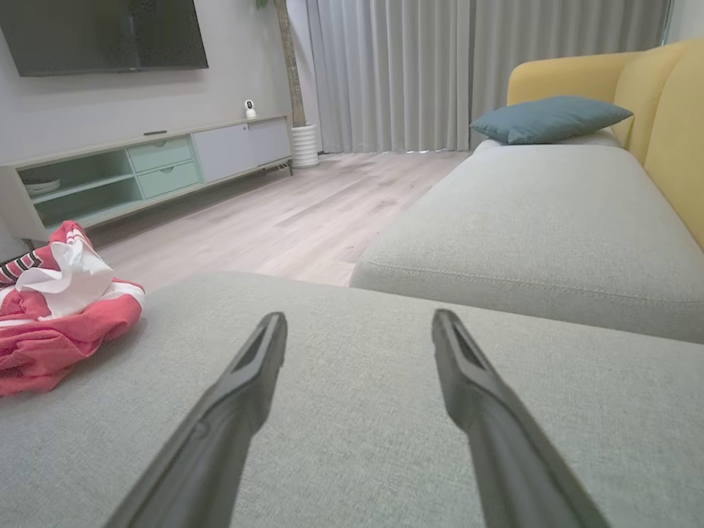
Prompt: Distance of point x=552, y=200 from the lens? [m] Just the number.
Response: 0.73

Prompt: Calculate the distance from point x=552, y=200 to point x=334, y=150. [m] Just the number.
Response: 3.77

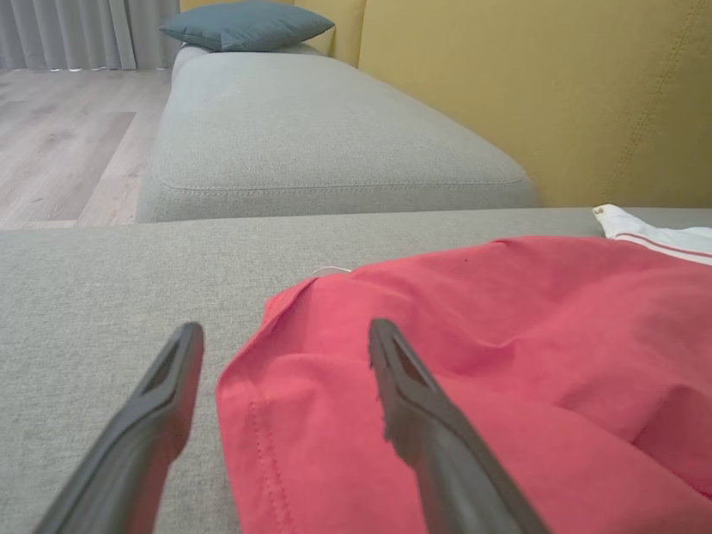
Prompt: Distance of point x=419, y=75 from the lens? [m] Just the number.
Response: 1.06

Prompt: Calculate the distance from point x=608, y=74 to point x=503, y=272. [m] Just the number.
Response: 0.49

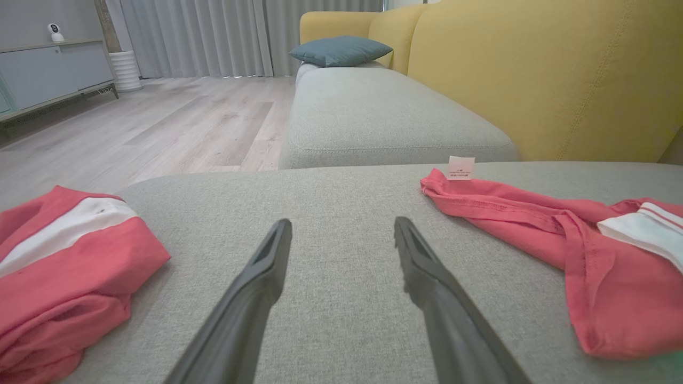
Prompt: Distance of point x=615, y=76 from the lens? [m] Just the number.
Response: 0.46

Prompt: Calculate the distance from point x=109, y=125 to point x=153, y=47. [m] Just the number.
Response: 2.08

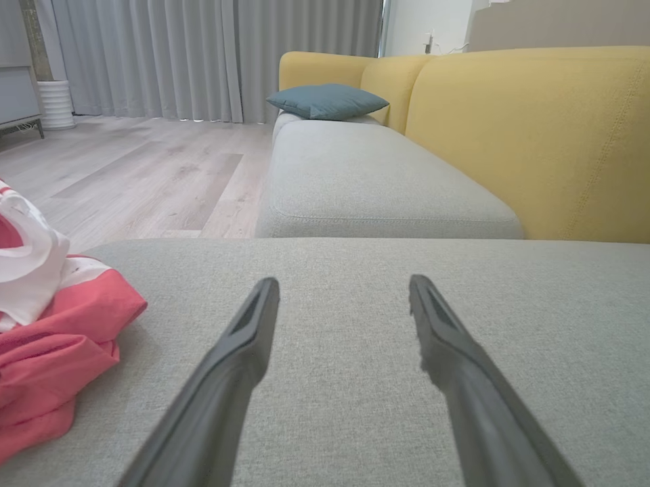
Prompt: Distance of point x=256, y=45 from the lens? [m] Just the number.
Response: 3.31

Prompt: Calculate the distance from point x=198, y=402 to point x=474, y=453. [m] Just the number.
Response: 0.05

